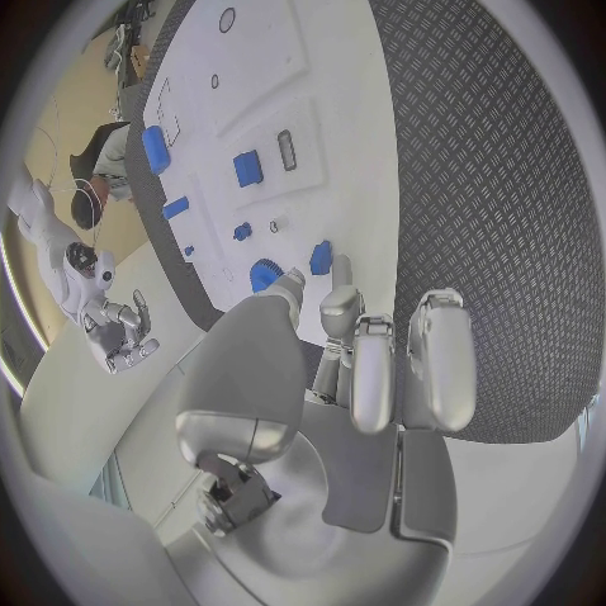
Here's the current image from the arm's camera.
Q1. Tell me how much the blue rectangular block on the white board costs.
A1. I can't tell its price from the photo.

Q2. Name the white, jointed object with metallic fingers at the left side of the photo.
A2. A robot arm with a hand.

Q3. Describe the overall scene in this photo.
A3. A silvery robot hand is in the foreground, beside a white board with blue parts and outlined shapes on it. A dark textured surface lies to the right of the board. At the left are another robot arm with a hand and a person with dark hair.

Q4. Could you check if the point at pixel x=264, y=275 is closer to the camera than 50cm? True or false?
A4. true

